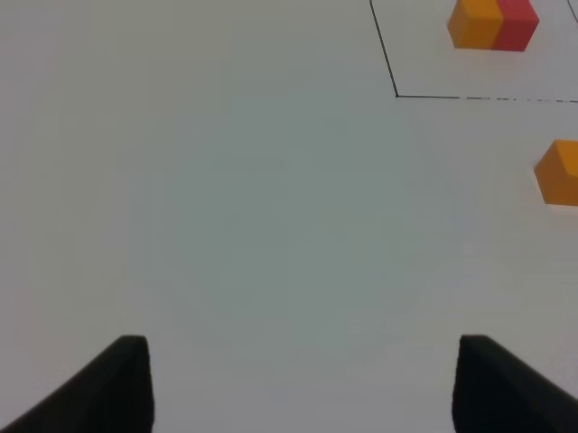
Q1. Which sits in front relative to the camera, pixel (97, 276) or pixel (158, 122)?
A1. Pixel (97, 276)

Q2. Estimate depth: pixel (399, 227).
A2. 17.0 inches

Q3. For this image, is pixel (257, 297) less than 8 inches away from the camera?
A3. Nope

Q4. Could you estimate how far pixel (521, 37) is from the camera?
A4. 23.0 inches

